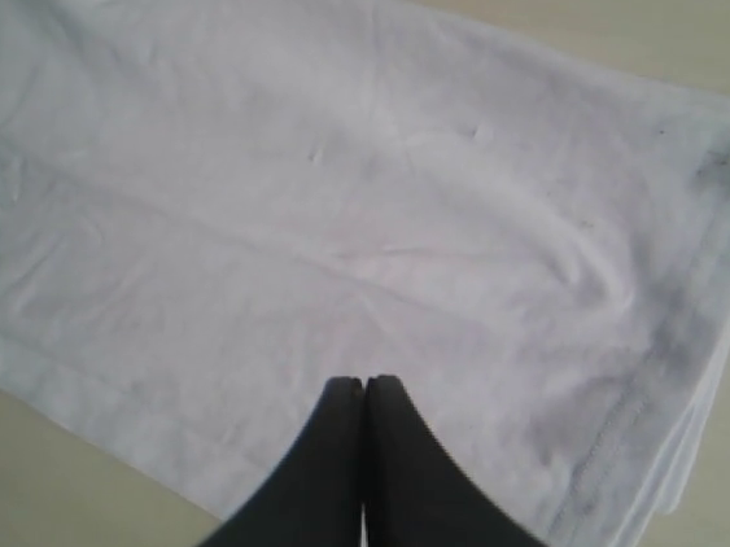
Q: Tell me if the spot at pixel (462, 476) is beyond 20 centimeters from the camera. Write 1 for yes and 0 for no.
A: 0
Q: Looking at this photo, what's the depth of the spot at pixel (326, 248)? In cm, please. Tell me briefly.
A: Approximately 28.6 centimeters.
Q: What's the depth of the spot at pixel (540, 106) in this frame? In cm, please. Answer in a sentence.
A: It's 27.9 centimeters away.
